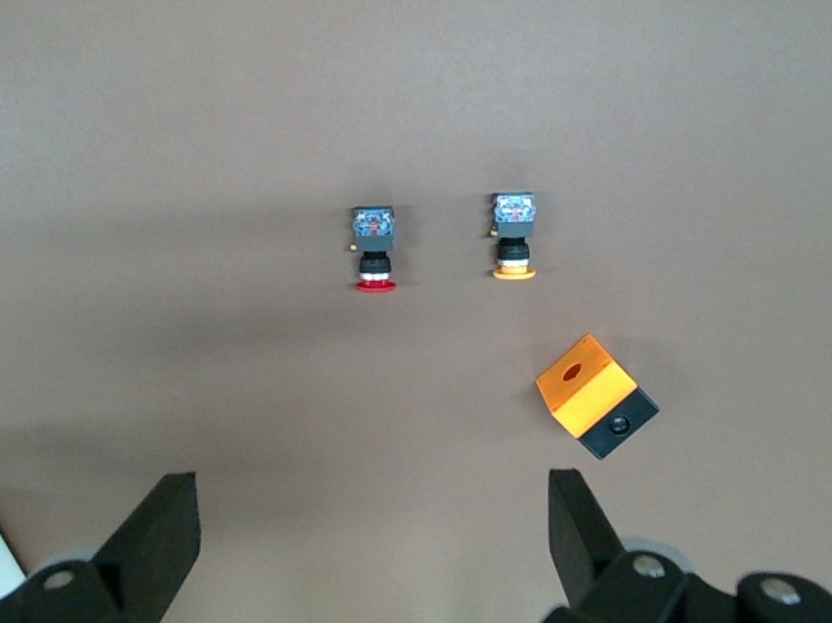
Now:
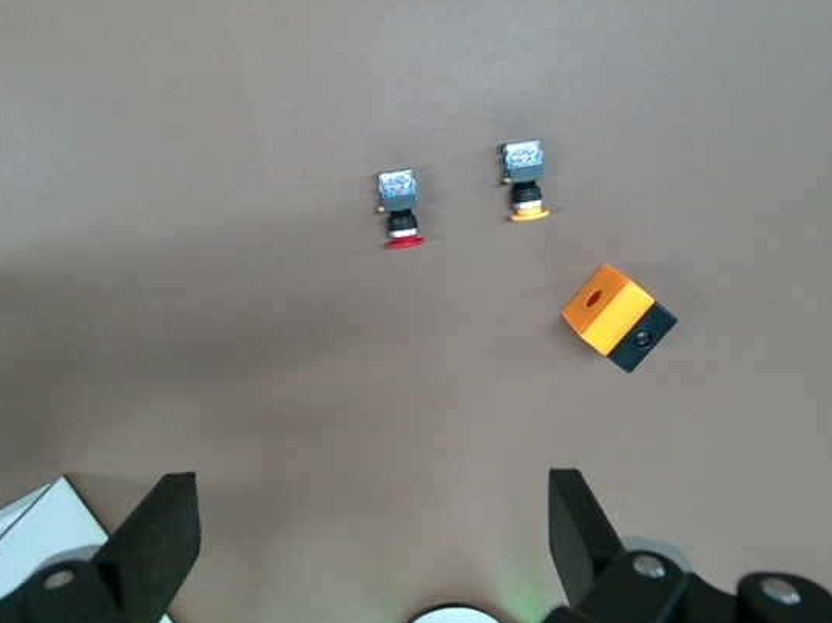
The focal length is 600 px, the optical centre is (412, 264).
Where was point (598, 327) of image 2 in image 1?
[572, 406]
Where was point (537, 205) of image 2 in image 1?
[523, 265]
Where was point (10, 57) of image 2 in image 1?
out of view
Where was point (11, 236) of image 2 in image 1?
out of view
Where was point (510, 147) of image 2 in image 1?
[501, 198]
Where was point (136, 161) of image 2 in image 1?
[94, 160]
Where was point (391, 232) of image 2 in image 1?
[361, 273]
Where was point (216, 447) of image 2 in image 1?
[146, 477]
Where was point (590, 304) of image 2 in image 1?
[567, 378]
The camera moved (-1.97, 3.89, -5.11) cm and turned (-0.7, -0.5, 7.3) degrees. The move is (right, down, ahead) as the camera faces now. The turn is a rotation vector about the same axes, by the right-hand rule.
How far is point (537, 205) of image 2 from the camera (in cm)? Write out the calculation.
In image 1: (523, 265)
Lens distortion: small
Without the rotation = (523, 265) rotated by (0.7, 0.5, -7.3) degrees = (527, 243)
Parallax in y = 243 - 205 = 38 px
Pixels from centre = 243 - 264 = -21 px
Depth = (focal length · move down - pixels from centre · move ahead) / parallax = (600 · 3.89 - (-21) · (-5.11)) / 38 = (2334 - 107.31) / 38 = 2226.69 / 38 = 58.6 cm
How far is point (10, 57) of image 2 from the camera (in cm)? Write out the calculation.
In image 1: out of view, so can't triangulate
Depth by eye ≈ 57.4 cm
